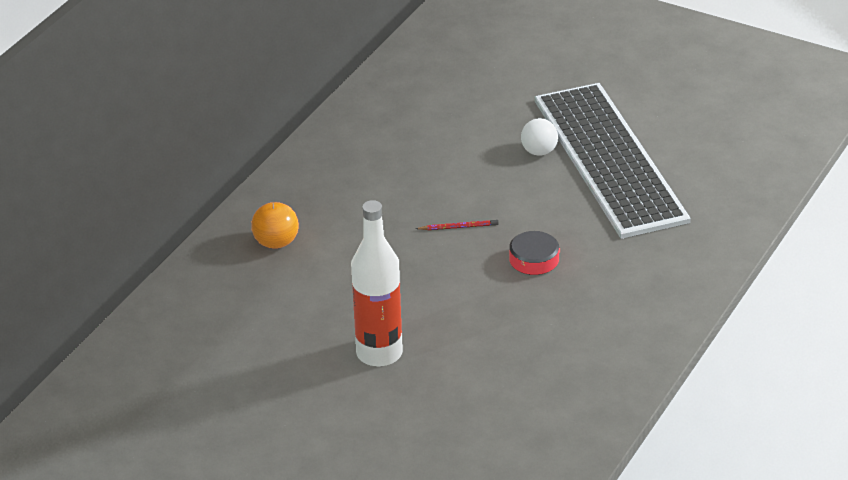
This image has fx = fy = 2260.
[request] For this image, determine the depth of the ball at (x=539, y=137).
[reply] 4.05 m
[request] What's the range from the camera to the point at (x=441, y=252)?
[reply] 3.89 m
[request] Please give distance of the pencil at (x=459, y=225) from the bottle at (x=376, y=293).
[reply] 0.40 m
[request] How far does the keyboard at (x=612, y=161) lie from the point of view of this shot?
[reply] 4.05 m
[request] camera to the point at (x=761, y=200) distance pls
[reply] 3.98 m
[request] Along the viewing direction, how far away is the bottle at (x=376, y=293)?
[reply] 3.57 m
